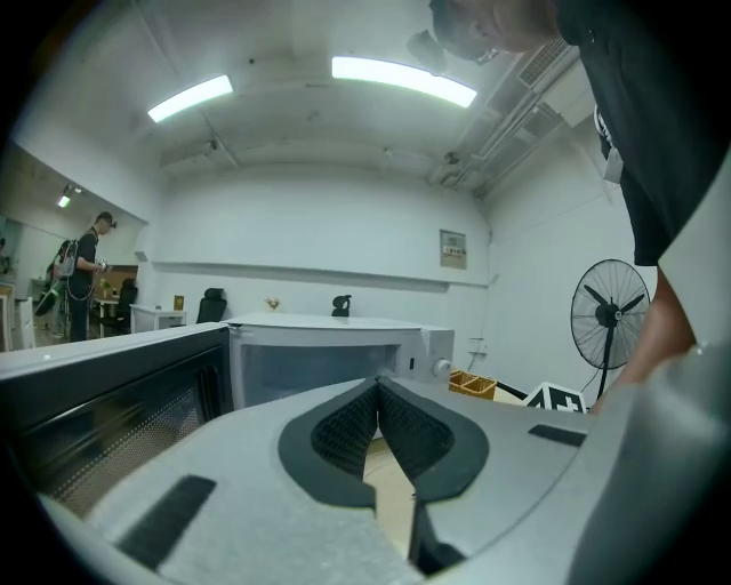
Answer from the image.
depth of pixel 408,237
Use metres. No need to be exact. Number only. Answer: 2.2
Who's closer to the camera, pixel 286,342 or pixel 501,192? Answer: pixel 286,342
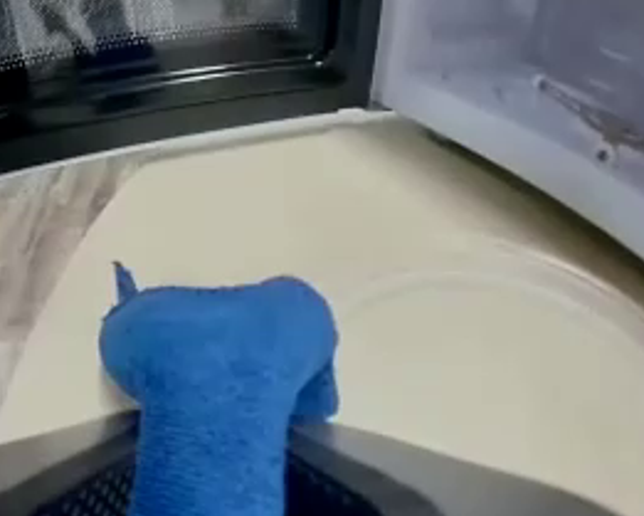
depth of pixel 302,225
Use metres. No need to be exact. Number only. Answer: 0.2
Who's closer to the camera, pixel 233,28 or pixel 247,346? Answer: pixel 247,346
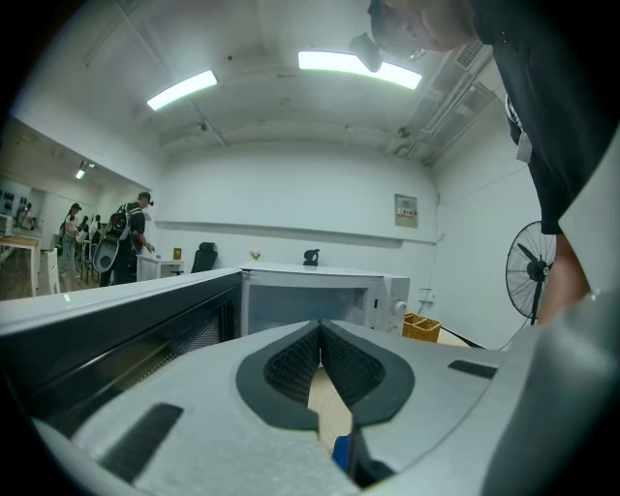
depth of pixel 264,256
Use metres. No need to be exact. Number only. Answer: 2.1
